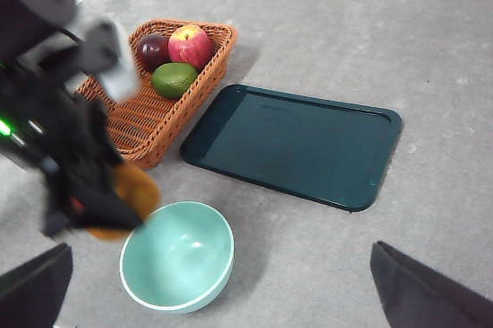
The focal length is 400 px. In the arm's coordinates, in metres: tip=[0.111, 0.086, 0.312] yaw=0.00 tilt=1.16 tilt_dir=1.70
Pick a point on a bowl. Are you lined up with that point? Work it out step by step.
Bowl: pixel (177, 253)
Where the gripper would land, going straight down: below the picture
Error right in the picture: about -0.128 m
Error up in the picture: about 0.180 m
Picture right, in the arm's axes = (cos(yaw), sin(yaw)) = (cos(0.00), sin(0.00)) = (1.000, 0.000)
Picture up, in the arm's axes = (-sin(yaw), cos(yaw)) = (0.000, 1.000)
Move = error right * picture right + error up * picture up = -0.128 * (1.000, 0.000) + 0.180 * (0.000, 1.000) = (-0.128, 0.180) m
Goal = tip + move = (0.111, 0.086) + (-0.128, 0.180) = (-0.017, 0.266) m
Length of the move = sqrt((-0.128)^2 + 0.180^2) = 0.221 m
Lined up (within 0.02 m)? 0.221 >= 0.02, so no
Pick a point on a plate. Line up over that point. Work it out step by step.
Plate: pixel (291, 146)
Where the gripper would land, going straight down: below the picture
Error right in the picture: about 0.018 m
Error up in the picture: about 0.319 m
Picture right, in the arm's axes = (cos(yaw), sin(yaw)) = (cos(0.00), sin(0.00)) = (1.000, 0.000)
Picture up, in the arm's axes = (-sin(yaw), cos(yaw)) = (0.000, 1.000)
Move = error right * picture right + error up * picture up = 0.018 * (1.000, 0.000) + 0.319 * (0.000, 1.000) = (0.018, 0.319) m
Goal = tip + move = (0.111, 0.086) + (0.018, 0.319) = (0.129, 0.405) m
Length of the move = sqrt(0.018^2 + 0.319^2) = 0.320 m
Lined up to begin with (within 0.02 m)? 0.320 >= 0.02, so no
